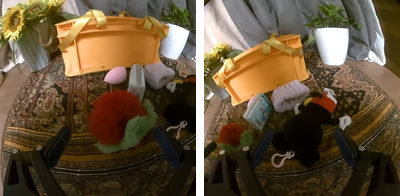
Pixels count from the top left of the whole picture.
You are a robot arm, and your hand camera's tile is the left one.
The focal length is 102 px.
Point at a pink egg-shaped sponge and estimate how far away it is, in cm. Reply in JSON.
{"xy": [115, 77], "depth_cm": 21.6}
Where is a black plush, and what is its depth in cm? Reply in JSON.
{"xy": [183, 110], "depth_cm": 14.7}
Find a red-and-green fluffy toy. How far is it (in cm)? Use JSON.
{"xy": [119, 120], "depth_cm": 10.0}
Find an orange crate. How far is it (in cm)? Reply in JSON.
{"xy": [110, 50], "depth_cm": 23.3}
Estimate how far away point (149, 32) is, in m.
0.20
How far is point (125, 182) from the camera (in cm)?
9.9
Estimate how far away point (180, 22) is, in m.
0.26
